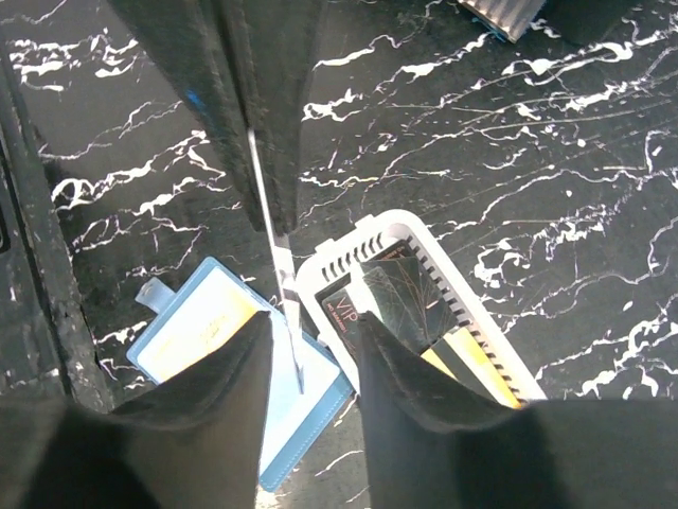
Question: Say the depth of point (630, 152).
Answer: Approximately 40.8cm.

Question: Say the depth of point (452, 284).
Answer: Approximately 33.9cm.

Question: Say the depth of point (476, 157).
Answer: Approximately 40.3cm.

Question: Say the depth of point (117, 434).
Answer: Approximately 3.8cm.

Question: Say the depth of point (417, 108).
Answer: Approximately 41.2cm.

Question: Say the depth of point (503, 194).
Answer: Approximately 39.6cm.

